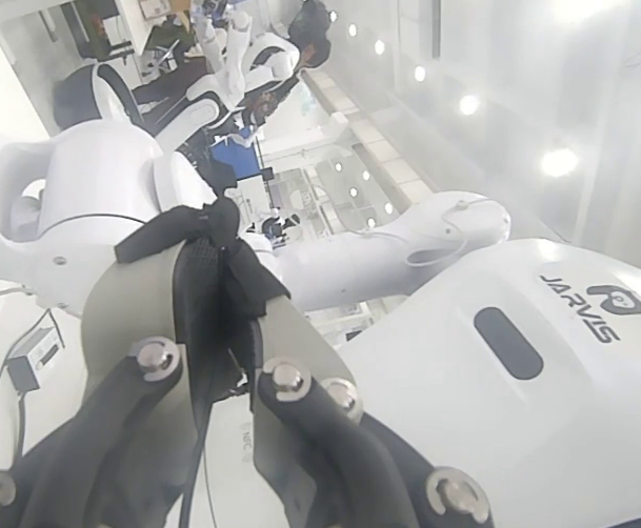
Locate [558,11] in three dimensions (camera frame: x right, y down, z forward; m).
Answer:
(1.934, -2.157, 4.440)

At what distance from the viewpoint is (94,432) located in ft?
0.240

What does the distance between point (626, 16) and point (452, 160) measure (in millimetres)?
2256

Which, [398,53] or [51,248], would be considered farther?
[398,53]

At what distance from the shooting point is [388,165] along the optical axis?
6397mm

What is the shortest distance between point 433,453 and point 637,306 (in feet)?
0.580

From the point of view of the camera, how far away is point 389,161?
6436 millimetres

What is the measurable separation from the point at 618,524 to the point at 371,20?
23.455ft

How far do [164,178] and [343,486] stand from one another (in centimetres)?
21.4

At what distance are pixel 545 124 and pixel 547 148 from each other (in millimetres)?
231

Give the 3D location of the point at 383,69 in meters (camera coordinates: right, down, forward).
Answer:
(0.772, -2.684, 6.734)

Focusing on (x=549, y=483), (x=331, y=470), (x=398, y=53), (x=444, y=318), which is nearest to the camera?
(x=331, y=470)

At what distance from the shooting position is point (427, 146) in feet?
20.640

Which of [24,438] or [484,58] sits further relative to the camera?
[484,58]

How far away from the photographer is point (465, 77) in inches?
221.60

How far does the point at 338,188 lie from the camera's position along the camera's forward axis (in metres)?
6.313

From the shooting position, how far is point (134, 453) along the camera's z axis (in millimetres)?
76

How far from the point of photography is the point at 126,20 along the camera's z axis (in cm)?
177.1

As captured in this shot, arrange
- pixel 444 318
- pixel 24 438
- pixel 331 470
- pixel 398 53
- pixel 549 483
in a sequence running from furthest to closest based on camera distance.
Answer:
pixel 398 53
pixel 24 438
pixel 444 318
pixel 549 483
pixel 331 470

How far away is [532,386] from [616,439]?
52 millimetres

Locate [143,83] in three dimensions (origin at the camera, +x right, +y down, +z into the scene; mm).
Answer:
(-1308, -1314, 3205)

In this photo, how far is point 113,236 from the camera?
22.2 cm

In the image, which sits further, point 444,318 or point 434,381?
point 444,318
